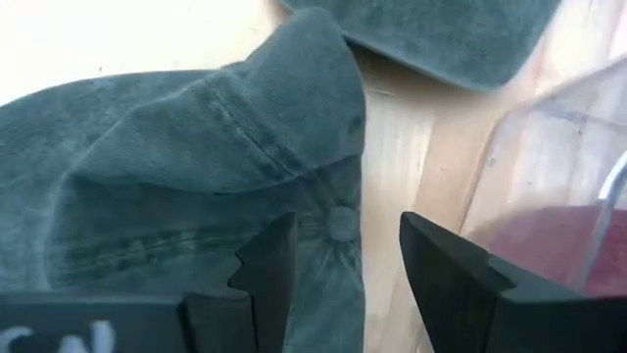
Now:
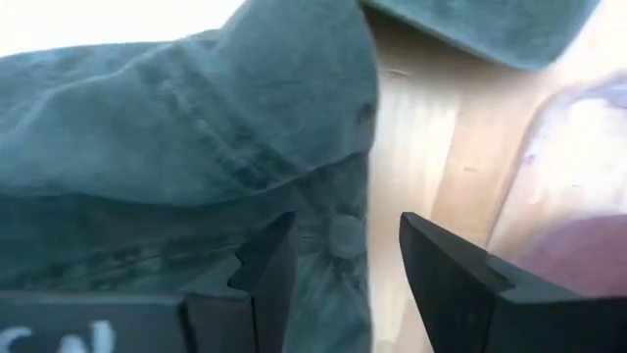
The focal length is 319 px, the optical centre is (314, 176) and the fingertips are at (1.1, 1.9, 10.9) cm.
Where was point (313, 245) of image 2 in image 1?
[317, 232]
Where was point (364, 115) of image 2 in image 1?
[355, 126]
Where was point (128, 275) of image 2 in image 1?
[172, 251]
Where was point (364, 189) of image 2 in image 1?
[358, 185]
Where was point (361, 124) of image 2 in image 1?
[354, 133]
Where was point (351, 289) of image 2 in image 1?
[347, 267]
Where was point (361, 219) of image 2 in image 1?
[356, 209]
